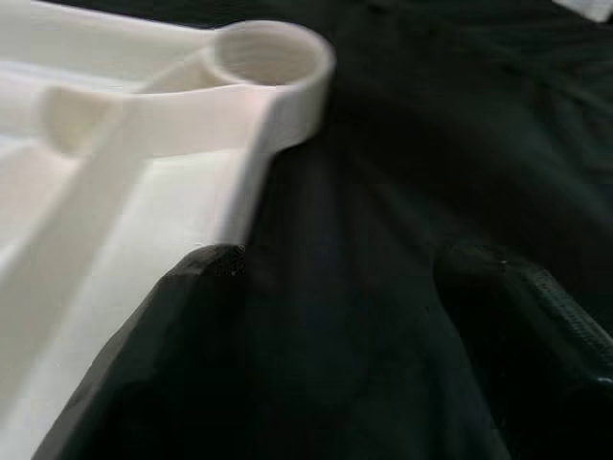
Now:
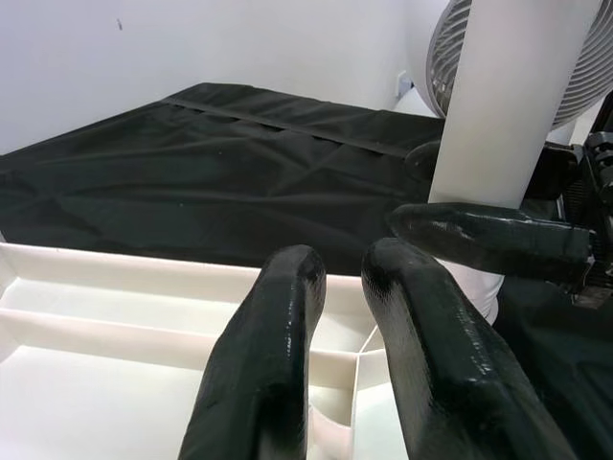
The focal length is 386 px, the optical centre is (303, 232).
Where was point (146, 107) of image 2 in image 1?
out of view
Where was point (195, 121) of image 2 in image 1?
out of view
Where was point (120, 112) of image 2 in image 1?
out of view
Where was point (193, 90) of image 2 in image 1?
out of view
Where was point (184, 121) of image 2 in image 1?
out of view
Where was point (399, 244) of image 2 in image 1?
on the gripper
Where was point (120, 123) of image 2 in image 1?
out of view
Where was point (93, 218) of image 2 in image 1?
out of view
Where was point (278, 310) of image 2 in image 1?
on the gripper
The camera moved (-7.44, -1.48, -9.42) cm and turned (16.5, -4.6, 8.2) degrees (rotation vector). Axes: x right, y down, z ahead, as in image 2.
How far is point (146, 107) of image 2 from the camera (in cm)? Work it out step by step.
Same point in image 1: out of view, so can't triangulate
Depth by eye ~ 60.0 cm
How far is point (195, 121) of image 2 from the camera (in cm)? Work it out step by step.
Same point in image 1: out of view, so can't triangulate
Depth by eye ~ 55.8 cm
